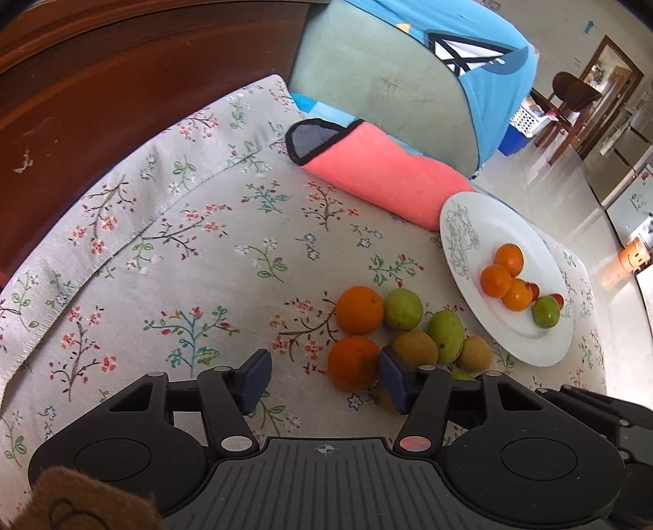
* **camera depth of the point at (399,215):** 11 in
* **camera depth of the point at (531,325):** 10 in
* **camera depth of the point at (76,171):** 6 in
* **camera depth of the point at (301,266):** 8 in
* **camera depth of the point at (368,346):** 7 in
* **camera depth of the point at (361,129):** 11 in
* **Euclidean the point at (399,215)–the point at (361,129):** 4 in
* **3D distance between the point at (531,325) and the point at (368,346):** 8 in
